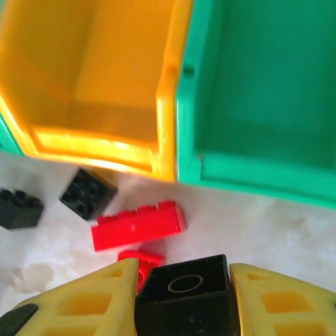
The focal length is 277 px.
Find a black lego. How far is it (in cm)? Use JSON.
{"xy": [187, 302], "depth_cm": 7.5}
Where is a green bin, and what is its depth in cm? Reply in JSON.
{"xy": [285, 92], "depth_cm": 21.3}
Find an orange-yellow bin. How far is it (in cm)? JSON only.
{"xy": [90, 77], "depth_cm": 24.1}
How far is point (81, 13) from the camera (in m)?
0.232
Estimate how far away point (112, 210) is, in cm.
22.8
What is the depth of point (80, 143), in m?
0.191
